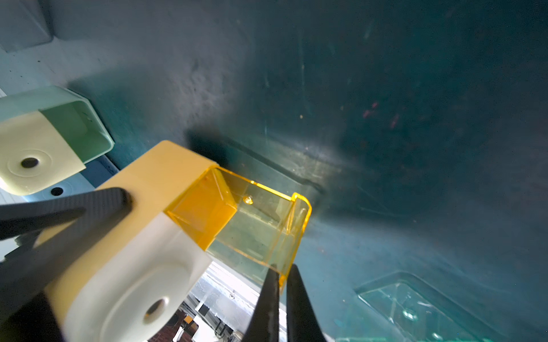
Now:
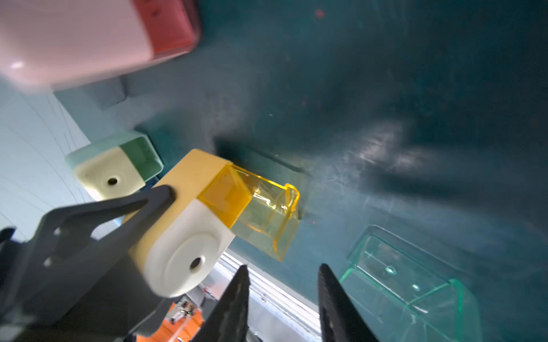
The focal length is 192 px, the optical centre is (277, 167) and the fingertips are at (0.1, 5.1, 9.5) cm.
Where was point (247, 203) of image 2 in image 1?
[231, 216]
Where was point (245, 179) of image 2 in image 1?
[232, 185]
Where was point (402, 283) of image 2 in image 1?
[421, 329]
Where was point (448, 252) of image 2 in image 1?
[499, 319]
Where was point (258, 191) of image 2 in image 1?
[249, 200]
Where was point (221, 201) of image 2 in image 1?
[198, 217]
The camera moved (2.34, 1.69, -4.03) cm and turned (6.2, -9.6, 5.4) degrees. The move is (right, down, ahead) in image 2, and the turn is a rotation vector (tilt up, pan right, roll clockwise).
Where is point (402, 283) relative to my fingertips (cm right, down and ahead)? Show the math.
In image 1: (421, 329)
Lens distortion: small
Without the rotation = (421, 329) rotated by (-6.2, 9.6, -5.4) degrees = (524, 383)
Parallax in x = 524 - 402 = 122 px
Pixels from centre = 524 - 277 = 247 px
Depth = (focal length * move right - pixels from centre * move ahead) / parallax = (192 * 2.34 - 247 * (-4.03)) / 122 = (449.28 - (-995.41)) / 122 = 1444.69 / 122 = 11.8 cm
Right of the camera ~ 7.6 cm
Down from the camera ~ 6.6 cm
From the fingertips = (right, down, depth) - fingertips = (7.6, 6.6, 11.8) - (0.1, 5.1, 9.5) = (7.5, 1.5, 2.3) cm
Would closing now pinch that exact spot? no
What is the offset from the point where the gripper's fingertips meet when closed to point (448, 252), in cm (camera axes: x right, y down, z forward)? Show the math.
In image 1: (499, 319)
Lens distortion: small
Without the rotation = (499, 319) rotated by (-6.2, 9.6, -5.4) degrees = (652, 376)
Parallax in x = 652 - 448 = 204 px
Pixels from centre = 652 - 277 = 375 px
Depth = (focal length * move right - pixels from centre * move ahead) / parallax = (192 * 2.34 - 375 * (-4.03)) / 204 = (449.28 - (-1511.25)) / 204 = 1960.53 / 204 = 9.6 cm
Right of the camera ~ 8.5 cm
Down from the camera ~ 4.0 cm
From the fingertips = (right, down, depth) - fingertips = (8.5, 4.0, 9.6) - (0.1, 5.1, 9.5) = (8.4, -1.1, 0.1) cm
Would closing now pinch that exact spot? no
